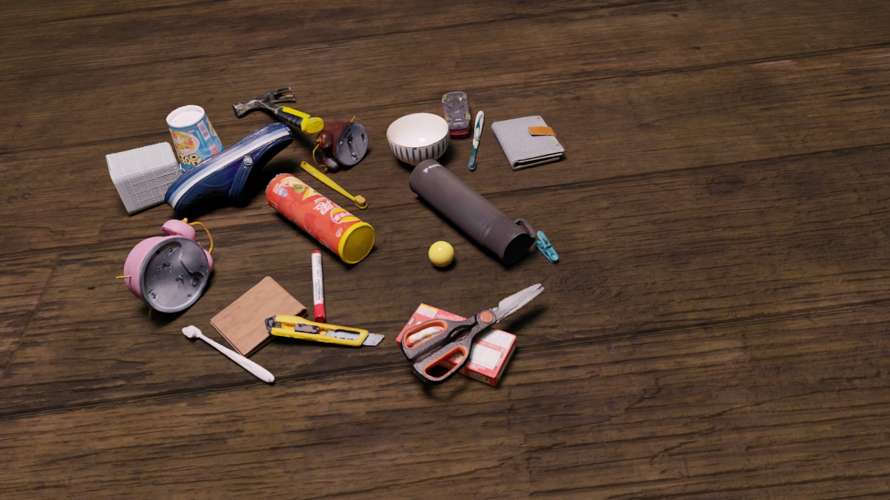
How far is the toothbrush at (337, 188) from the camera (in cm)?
117.1
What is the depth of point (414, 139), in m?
1.161
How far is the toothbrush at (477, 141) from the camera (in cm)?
123.5
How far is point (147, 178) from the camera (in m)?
1.130
